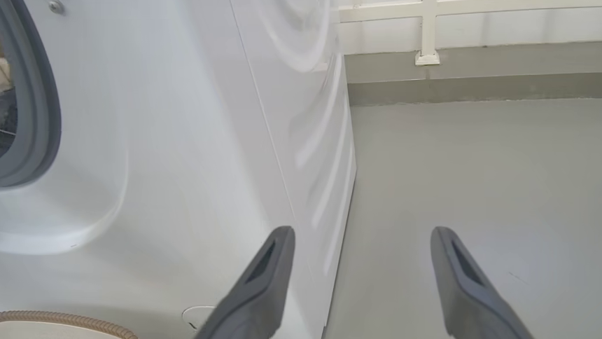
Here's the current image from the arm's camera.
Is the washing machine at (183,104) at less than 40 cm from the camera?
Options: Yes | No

Yes

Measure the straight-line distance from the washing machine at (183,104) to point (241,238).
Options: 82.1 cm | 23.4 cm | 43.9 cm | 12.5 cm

12.5 cm

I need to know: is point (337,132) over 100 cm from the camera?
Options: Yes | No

No

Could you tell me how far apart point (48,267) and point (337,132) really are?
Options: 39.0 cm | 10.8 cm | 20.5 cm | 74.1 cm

39.0 cm

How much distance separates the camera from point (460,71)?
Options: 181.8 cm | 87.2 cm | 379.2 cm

87.2 cm

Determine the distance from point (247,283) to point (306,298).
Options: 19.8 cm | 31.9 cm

31.9 cm

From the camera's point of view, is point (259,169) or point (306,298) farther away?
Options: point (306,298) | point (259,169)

point (306,298)

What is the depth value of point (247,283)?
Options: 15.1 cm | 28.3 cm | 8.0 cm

8.0 cm

